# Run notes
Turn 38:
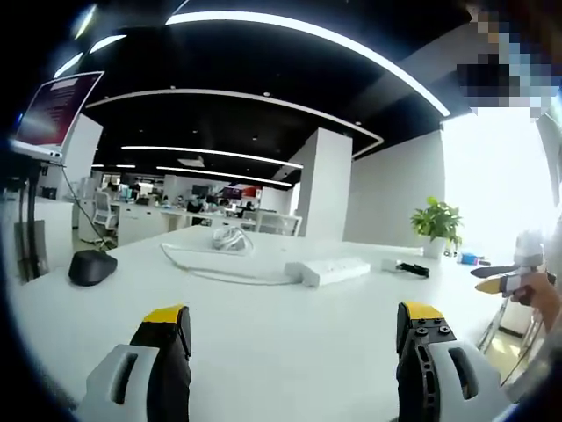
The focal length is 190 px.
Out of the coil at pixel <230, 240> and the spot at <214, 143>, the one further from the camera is the spot at <214, 143>.
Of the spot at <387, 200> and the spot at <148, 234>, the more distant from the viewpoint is the spot at <387, 200>.
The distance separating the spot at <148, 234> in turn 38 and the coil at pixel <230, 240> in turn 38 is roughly 2.33 metres.
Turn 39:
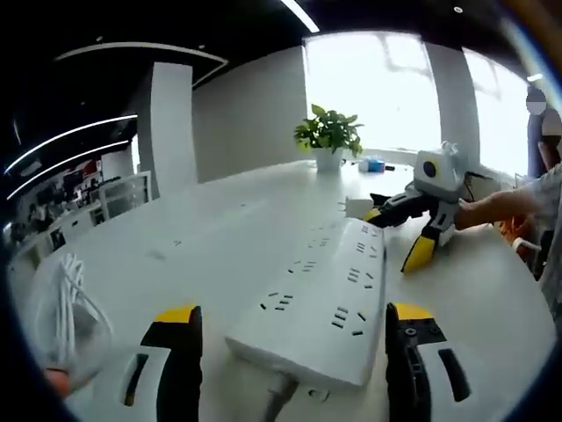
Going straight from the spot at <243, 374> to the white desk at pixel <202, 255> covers 0.18 metres.
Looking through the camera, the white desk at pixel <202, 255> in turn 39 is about 0.24 metres away.
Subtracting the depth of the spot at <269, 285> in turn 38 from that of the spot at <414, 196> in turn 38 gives 2.09 metres.
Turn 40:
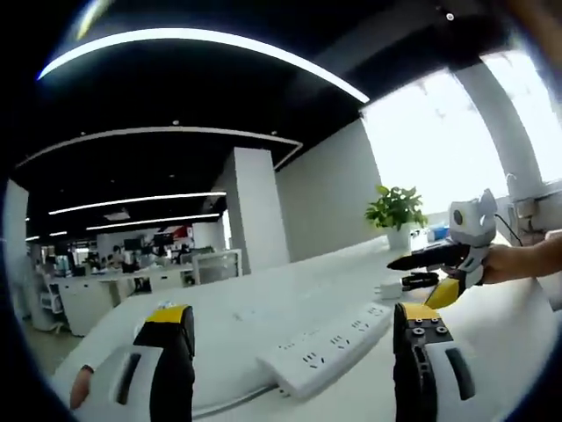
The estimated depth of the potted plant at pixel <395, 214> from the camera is 0.84 metres.
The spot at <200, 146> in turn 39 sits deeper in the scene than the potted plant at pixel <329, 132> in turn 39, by 2.30 metres.
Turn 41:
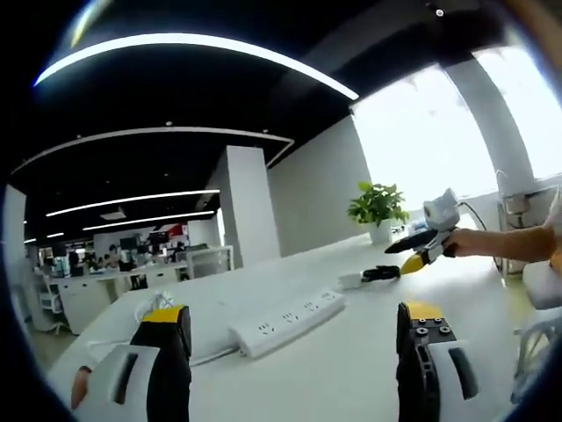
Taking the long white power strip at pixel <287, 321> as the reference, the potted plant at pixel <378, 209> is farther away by 0.67 metres.
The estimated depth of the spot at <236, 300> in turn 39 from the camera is 0.16 metres.
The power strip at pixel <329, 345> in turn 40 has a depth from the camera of 0.19 metres.
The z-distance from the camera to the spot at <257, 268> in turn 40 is 2.72 metres.
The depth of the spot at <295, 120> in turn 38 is 2.99 metres.
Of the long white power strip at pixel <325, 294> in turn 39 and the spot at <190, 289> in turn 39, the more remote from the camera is the spot at <190, 289> in turn 39.
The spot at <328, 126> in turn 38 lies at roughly 3.02 metres from the camera.
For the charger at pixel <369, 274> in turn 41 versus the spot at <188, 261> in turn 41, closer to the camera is the charger at pixel <369, 274> in turn 41.
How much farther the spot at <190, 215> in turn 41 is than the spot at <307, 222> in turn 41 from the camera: 1.80 metres.
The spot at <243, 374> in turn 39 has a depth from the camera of 0.09 metres.
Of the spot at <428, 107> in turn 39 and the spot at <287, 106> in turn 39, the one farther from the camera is the spot at <287, 106> in turn 39.
